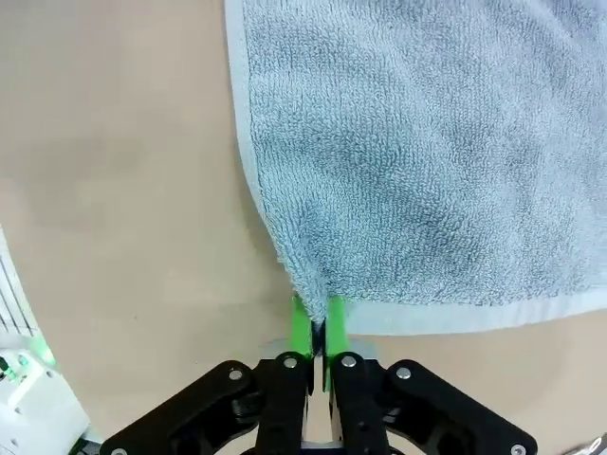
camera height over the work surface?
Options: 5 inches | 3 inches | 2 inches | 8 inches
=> 5 inches
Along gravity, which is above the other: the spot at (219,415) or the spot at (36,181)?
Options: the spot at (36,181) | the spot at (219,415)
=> the spot at (219,415)
